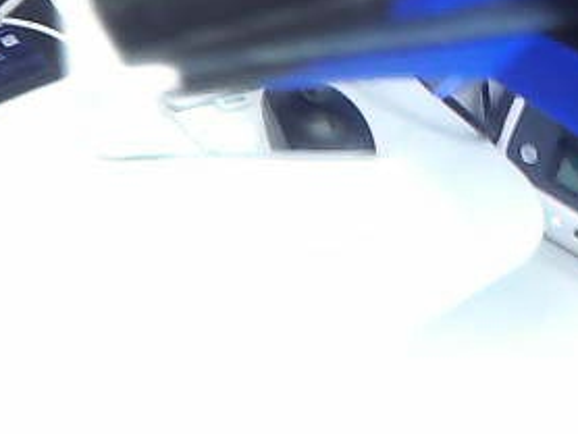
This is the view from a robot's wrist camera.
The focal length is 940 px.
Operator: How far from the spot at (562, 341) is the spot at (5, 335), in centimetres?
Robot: Approx. 33.8 centimetres.
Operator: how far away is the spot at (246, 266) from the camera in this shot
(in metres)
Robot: Approx. 0.090 metres.
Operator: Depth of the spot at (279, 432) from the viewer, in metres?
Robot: Approx. 0.091 metres.
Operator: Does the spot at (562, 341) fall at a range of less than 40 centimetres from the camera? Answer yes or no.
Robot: No.
